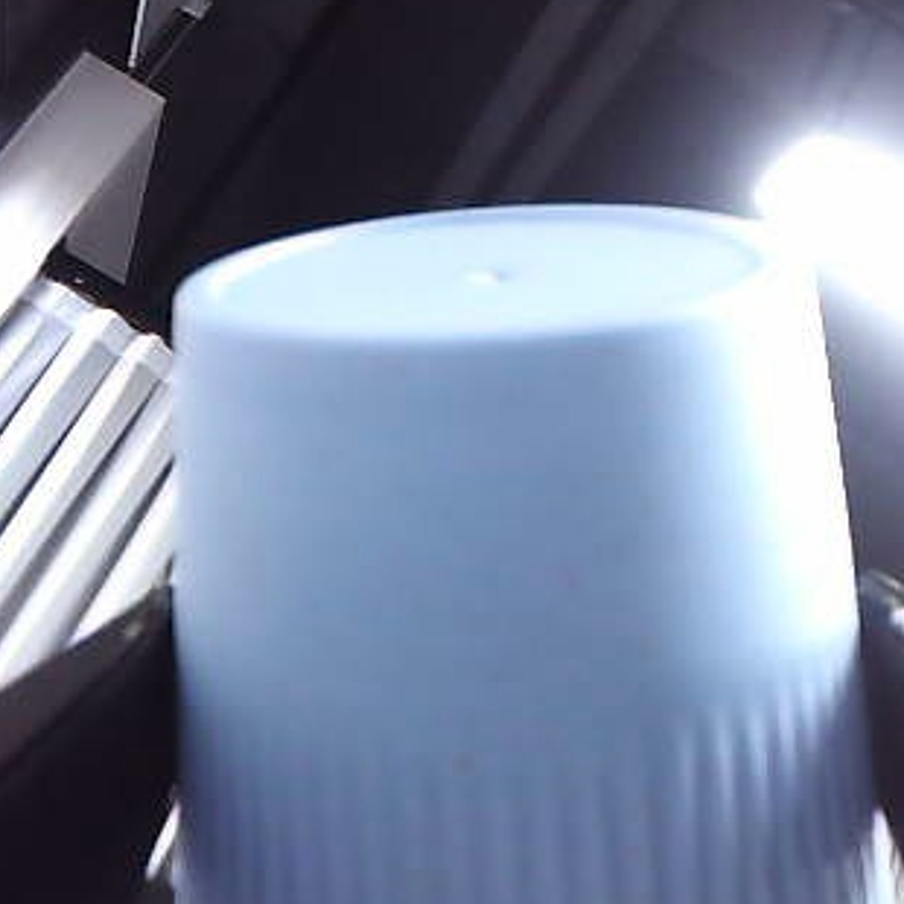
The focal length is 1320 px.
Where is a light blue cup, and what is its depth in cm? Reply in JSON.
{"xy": [529, 794], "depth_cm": 9.8}
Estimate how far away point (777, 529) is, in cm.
10.7
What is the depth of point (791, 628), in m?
0.107
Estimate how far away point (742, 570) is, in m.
0.103
